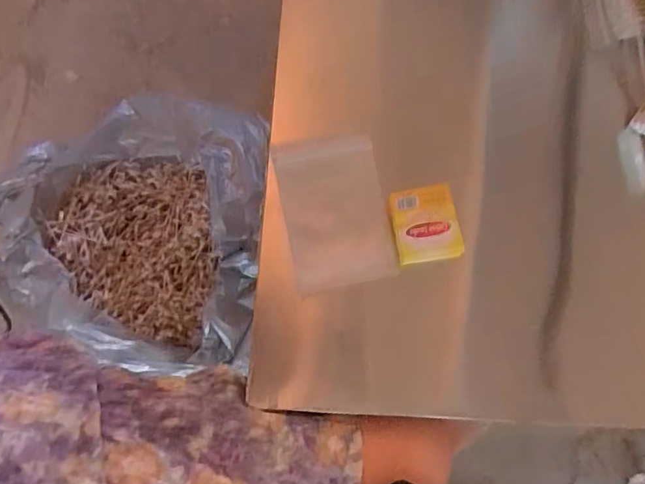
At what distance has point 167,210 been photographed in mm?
795

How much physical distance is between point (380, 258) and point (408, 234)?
1.00 inches

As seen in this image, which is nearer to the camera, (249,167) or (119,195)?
(249,167)

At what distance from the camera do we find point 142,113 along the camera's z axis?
730mm

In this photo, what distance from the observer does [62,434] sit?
0.907 ft

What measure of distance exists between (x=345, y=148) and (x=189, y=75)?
30.39 inches

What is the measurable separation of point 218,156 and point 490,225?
0.62 meters

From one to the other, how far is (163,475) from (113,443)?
0.107ft

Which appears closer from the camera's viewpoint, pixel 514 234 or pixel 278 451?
pixel 278 451

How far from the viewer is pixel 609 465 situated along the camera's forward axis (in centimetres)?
73.6

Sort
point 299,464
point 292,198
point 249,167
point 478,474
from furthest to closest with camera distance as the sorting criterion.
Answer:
point 478,474 → point 249,167 → point 292,198 → point 299,464

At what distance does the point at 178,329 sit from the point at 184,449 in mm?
434

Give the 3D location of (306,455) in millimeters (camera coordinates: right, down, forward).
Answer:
(-9, 126, 297)

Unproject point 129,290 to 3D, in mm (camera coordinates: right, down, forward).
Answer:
(-287, 70, 738)

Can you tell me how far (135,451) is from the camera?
0.924ft

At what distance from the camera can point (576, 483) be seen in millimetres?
737

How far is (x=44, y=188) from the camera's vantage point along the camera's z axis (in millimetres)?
696

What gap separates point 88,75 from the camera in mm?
975

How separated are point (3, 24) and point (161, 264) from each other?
66.3 cm

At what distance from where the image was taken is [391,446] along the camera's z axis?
0.31 metres

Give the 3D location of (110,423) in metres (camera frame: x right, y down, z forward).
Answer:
(-0.122, 0.103, 0.291)

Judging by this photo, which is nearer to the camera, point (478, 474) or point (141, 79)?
point (478, 474)

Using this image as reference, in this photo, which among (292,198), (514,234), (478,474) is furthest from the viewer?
(514,234)
